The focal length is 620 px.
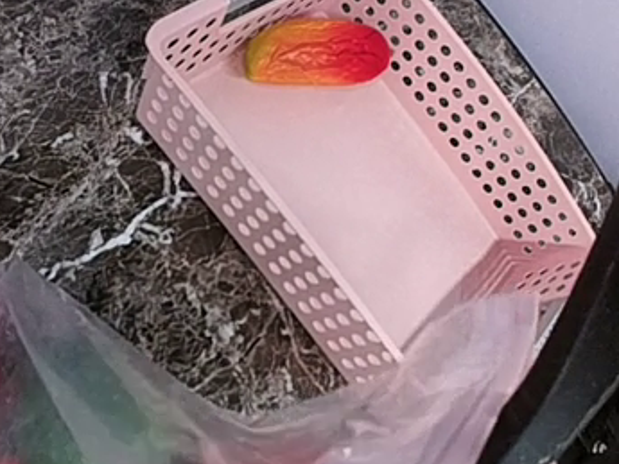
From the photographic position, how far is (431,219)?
46.3 centimetres

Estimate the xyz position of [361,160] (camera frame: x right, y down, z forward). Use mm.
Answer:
(38, -52, 449)

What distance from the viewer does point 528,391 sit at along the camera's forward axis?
0.09 meters

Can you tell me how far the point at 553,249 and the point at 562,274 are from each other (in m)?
0.03

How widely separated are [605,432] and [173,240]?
0.42 meters

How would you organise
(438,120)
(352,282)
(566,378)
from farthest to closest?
(438,120), (352,282), (566,378)

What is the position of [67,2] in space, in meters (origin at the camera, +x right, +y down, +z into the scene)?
(-0.161, -0.163, 0.384)

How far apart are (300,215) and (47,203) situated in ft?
0.54

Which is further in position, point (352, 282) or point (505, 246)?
point (505, 246)

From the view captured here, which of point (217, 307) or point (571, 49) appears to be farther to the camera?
point (571, 49)

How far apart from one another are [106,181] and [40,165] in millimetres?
42

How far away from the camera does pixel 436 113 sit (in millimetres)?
468

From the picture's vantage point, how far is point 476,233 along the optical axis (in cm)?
48.2

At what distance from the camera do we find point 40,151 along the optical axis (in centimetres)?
34.7

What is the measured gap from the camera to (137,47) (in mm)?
398

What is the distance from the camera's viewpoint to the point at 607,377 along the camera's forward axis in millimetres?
84

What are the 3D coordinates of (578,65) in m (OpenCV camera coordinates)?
(0.301, -0.190, 0.631)

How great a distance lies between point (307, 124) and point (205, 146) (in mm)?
116

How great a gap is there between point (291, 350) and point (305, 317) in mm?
31

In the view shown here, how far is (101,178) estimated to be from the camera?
360 mm

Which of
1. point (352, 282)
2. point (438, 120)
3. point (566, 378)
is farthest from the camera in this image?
point (438, 120)

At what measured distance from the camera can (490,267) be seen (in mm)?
476

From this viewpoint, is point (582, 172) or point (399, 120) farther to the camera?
point (582, 172)
